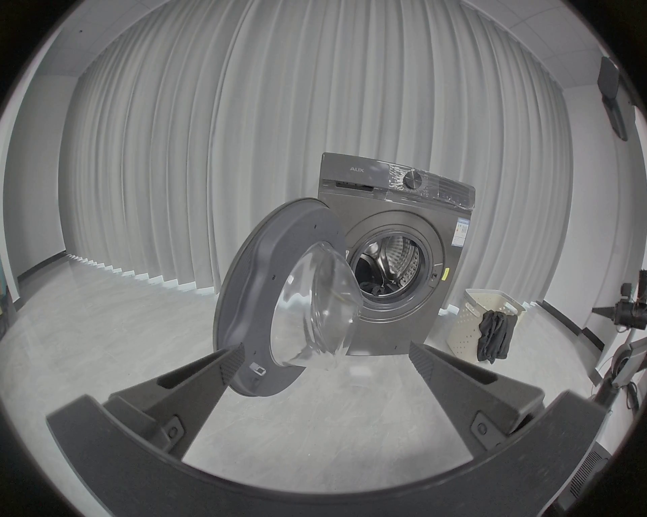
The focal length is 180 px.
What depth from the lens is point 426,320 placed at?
2.338 feet

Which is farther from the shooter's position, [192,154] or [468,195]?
[192,154]

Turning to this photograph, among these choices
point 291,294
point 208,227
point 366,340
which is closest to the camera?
point 291,294

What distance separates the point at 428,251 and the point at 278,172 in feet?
2.66

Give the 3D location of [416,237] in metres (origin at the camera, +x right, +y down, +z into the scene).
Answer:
(0.340, -0.074, 0.589)

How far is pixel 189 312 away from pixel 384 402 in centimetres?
116.2

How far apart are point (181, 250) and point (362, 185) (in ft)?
4.08

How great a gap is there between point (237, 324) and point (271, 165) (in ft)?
2.90

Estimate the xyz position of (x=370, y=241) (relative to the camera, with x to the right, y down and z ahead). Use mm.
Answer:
(165, -58, 593)

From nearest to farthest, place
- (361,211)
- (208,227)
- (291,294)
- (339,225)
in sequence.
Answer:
(291,294), (339,225), (361,211), (208,227)

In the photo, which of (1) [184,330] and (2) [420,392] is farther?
(1) [184,330]

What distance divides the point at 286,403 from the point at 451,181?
3.357 ft

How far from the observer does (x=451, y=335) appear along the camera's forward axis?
84.0cm

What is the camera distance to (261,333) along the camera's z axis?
24.2 cm

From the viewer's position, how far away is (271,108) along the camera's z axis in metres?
0.74

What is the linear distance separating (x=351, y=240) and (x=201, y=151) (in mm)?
1024

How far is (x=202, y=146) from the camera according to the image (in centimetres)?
79.7

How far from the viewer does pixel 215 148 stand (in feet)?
2.61

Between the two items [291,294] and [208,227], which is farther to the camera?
[208,227]

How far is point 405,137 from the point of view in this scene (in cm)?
83.3

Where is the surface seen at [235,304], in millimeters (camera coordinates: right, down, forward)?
(-116, 62, 212)

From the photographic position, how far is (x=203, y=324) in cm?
84.3

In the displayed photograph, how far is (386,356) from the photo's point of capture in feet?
2.61
